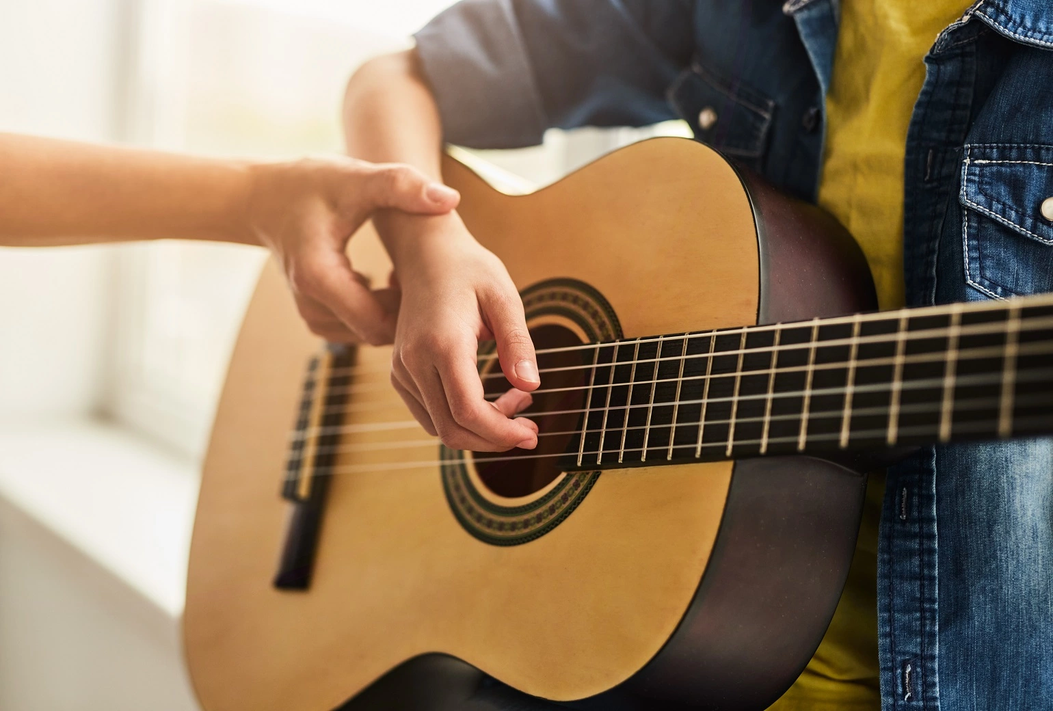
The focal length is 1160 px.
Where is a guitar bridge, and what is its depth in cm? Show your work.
Position in the image: (312, 461)
Edges: (288, 588), (333, 346)
Size in the image = √((333 - 288)² + (588 - 346)²) = 246 px
Actual size ≈ 15.9 cm
Depth = focal length · actual size / size in the image = 1160 · 15.9 / 246 = 75.0 cm
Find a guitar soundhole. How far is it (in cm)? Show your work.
Position in the image: (543, 403)
Edges: (510, 498), (571, 331)
Size in the image = √((571 - 510)² + (498 - 331)²) = 178 px
Actual size ≈ 9.4 cm
Depth = focal length · actual size / size in the image = 1160 · 9.4 / 178 = 61.3 cm
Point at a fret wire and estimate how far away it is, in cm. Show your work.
Position in the image: (950, 374)
Edges: (943, 441), (956, 303)
Size in the image = √((956 - 943)² + (441 - 303)²) = 139 px
Actual size ≈ 5.3 cm
Depth = focal length · actual size / size in the image = 1160 · 5.3 / 139 = 44.2 cm
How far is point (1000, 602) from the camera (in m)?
0.550
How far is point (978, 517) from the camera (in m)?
0.555
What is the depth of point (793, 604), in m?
0.539
